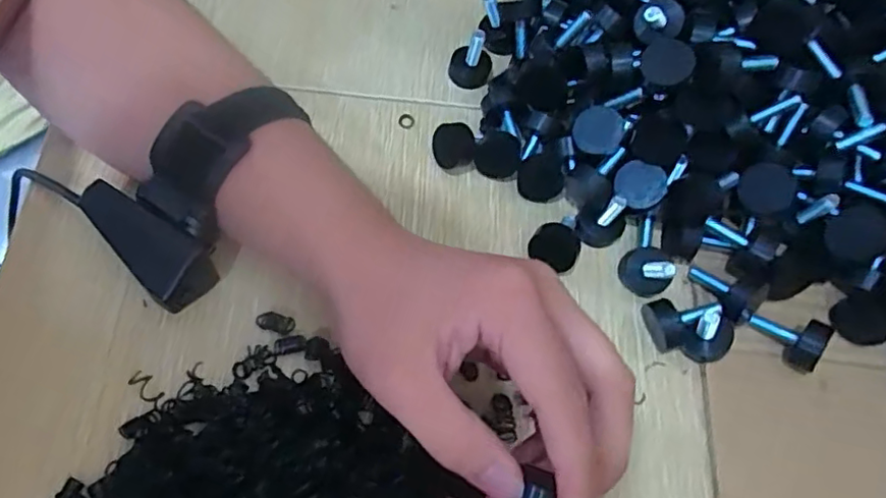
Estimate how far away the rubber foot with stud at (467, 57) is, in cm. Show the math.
Edges: (476, 31), (476, 89)
Real span ≈ 3.4 cm
Span in pixels = 89 - 31 = 58 px
Focal length ≈ 610 px
Distance from the camera = focal length × real span / span in pixels = 610 × 3.4 / 58 = 35.8 cm
